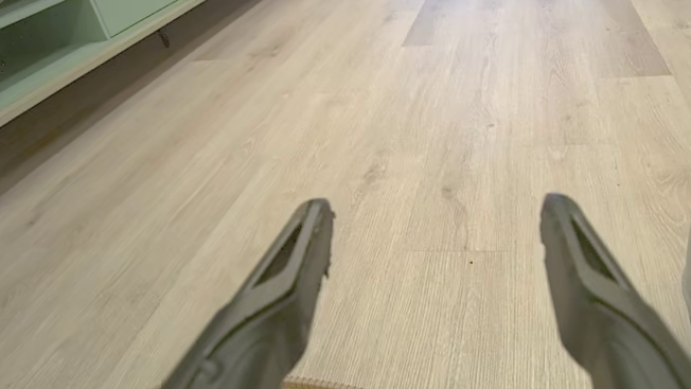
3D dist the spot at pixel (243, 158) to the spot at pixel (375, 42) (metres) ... 0.7
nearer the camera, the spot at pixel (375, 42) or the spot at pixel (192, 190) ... spot at pixel (192, 190)
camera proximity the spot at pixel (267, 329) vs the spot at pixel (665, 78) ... spot at pixel (267, 329)
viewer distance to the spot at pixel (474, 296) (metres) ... 0.8
